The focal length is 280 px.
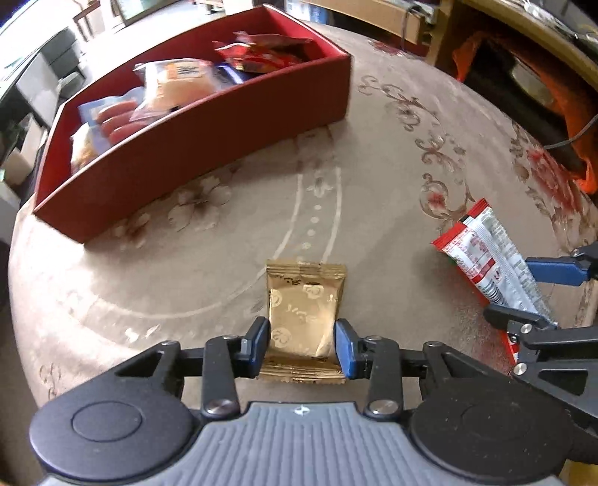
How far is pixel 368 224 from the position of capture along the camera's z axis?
18.8 cm

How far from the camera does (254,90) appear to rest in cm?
15.7

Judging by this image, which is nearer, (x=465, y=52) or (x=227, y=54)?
(x=227, y=54)

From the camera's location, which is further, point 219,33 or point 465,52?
point 465,52

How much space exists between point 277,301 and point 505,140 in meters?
0.274

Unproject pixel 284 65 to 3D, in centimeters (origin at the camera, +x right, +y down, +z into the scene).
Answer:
(-1.4, -16.7, 19.7)

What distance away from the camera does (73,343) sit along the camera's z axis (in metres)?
0.169

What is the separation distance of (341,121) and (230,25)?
0.183m

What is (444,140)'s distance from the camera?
210mm

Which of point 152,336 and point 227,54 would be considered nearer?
point 152,336

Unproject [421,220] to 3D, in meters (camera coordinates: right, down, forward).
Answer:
(0.087, -0.029, 0.187)

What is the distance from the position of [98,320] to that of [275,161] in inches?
7.58

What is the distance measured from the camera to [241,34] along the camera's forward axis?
184 millimetres

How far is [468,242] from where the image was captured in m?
0.155

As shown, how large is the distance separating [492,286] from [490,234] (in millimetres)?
36

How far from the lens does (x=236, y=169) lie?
0.211m

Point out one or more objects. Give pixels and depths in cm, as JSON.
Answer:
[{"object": "red open box", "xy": [187, 157], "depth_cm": 18.2}, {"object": "gold foil snack packet", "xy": [302, 317], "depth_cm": 14.9}]

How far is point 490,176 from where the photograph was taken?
7.72 inches
